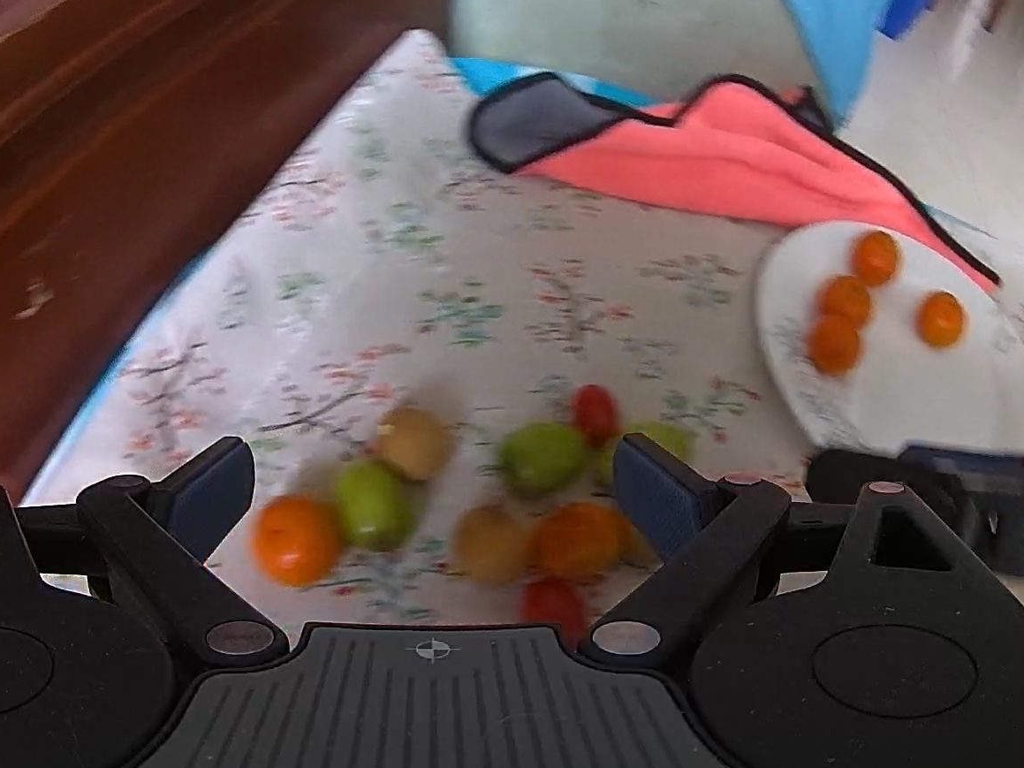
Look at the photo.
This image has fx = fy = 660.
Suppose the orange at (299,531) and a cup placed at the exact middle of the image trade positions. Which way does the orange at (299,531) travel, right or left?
Right
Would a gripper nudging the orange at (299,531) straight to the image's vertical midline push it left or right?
Right
